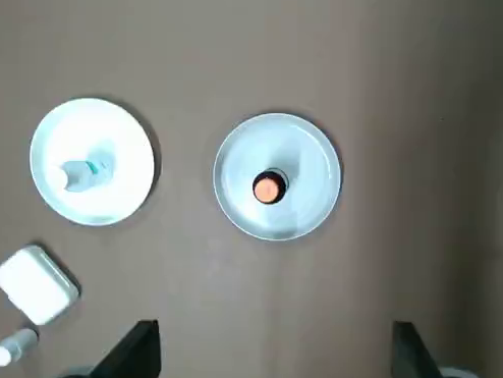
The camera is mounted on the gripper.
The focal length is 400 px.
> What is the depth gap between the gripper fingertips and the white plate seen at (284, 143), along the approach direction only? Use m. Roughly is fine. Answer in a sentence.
The remaining forward travel before the fingers are even with the white plate seen at (284, 143) is 0.44 metres.
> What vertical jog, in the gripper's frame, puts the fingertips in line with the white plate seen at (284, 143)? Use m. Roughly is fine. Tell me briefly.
The gripper should go 0.08 metres up.
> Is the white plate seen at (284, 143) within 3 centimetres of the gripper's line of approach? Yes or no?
No
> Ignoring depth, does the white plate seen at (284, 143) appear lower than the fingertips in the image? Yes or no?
No.
